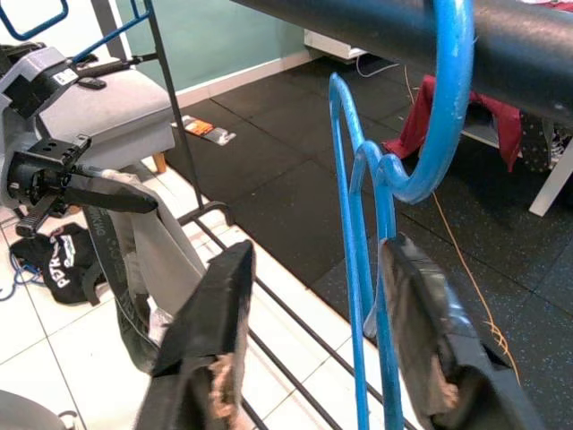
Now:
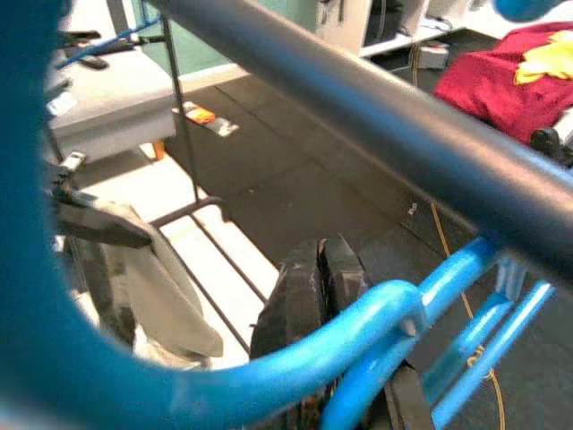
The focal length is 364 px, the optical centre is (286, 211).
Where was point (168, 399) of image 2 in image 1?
moved
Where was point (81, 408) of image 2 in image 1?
moved
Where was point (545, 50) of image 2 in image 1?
hidden
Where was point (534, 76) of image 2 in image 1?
hidden
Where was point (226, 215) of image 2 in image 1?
[229, 219]
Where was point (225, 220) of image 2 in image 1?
[229, 224]
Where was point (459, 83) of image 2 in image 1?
hidden
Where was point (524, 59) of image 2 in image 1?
hidden
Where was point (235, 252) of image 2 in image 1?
hidden
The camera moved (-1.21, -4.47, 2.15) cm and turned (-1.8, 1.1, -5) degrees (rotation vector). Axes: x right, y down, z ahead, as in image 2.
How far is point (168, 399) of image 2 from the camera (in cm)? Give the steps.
Same point in image 1: it moved, so can't triangulate
Estimated depth ~ 6.3 cm
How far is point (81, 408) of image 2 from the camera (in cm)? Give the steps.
Same point in image 1: it moved, so can't triangulate
Estimated depth ~ 6.0 cm
